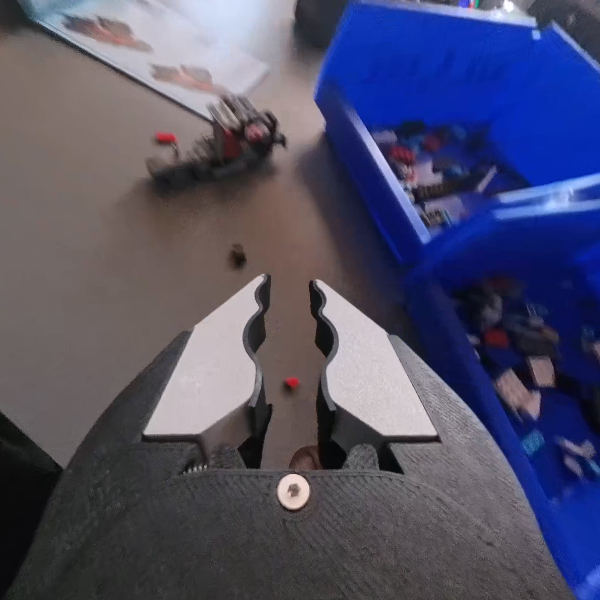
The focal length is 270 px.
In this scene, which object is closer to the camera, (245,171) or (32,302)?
(32,302)

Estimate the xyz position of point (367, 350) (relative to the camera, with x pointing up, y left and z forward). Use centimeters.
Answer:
(-1.7, -2.2, 8.9)

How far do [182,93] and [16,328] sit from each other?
0.260 meters

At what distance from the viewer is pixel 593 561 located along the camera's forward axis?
0.157 metres

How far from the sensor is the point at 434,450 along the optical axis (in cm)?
6.2

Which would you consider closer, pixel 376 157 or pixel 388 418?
pixel 388 418

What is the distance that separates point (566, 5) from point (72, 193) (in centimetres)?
214.3

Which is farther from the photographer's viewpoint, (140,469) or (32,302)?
(32,302)

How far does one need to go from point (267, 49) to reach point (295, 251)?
29.1 cm

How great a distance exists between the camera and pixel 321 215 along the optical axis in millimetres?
266

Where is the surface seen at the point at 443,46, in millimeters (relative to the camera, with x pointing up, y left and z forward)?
(262, -148, 290)

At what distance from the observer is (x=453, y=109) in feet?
1.207

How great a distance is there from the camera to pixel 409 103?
33.2 centimetres

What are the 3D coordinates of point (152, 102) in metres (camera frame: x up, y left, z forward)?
(0.192, 0.144, 0.264)

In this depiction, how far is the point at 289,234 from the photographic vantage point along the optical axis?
247 mm

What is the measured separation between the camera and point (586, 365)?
0.271 m

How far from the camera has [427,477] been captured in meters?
0.057

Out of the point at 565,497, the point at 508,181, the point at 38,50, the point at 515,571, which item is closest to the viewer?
the point at 515,571

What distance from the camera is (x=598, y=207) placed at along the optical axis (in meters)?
0.193

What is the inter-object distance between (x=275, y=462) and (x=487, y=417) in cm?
13.8

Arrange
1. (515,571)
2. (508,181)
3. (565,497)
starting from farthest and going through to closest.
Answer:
(508,181), (565,497), (515,571)

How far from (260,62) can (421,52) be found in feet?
0.592

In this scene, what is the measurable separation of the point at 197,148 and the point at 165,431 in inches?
9.61
